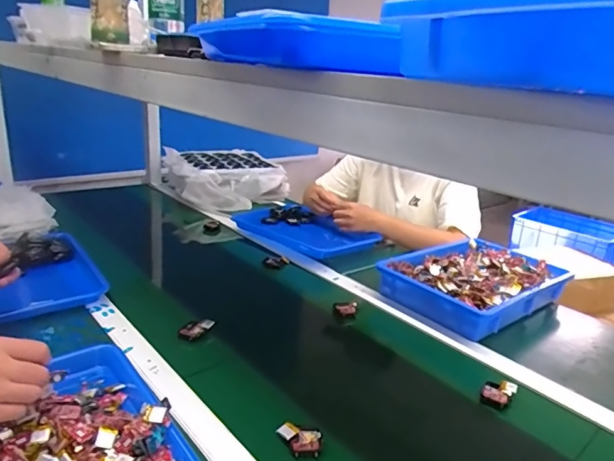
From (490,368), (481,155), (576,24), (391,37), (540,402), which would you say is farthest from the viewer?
(490,368)

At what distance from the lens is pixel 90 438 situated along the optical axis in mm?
485

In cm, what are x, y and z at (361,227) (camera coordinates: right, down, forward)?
(13.3, -0.8, 115.9)

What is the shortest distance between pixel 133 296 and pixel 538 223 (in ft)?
7.045

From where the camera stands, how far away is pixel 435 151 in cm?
28.6

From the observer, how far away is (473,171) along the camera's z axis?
0.271m

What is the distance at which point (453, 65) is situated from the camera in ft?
0.864

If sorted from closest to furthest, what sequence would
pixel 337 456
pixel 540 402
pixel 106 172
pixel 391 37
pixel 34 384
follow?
1. pixel 391 37
2. pixel 34 384
3. pixel 337 456
4. pixel 540 402
5. pixel 106 172

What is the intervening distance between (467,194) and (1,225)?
3.474ft

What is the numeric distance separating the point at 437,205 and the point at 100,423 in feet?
3.007

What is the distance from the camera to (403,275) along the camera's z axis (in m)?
0.862

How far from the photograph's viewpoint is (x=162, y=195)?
151.0 centimetres

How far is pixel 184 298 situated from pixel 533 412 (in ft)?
3.918

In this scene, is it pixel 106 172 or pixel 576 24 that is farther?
pixel 106 172

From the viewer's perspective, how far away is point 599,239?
241.4cm

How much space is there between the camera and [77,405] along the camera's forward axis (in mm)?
530

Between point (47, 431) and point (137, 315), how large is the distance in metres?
1.057

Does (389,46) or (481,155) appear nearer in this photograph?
(481,155)

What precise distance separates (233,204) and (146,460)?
0.995 m

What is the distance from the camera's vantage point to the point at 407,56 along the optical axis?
0.960ft

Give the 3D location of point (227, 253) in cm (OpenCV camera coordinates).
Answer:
(-26.1, 7.5, 155.3)

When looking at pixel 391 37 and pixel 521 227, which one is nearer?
pixel 391 37

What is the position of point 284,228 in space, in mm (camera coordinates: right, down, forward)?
(-59, -6, 1216)
